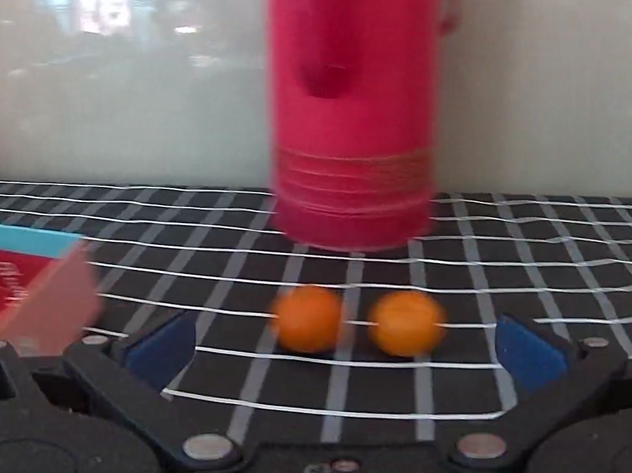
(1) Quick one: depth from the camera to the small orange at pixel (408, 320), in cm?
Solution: It's roughly 24.2 cm from the lens.
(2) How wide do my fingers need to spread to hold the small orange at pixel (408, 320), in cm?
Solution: Best guess: 3.8 cm.
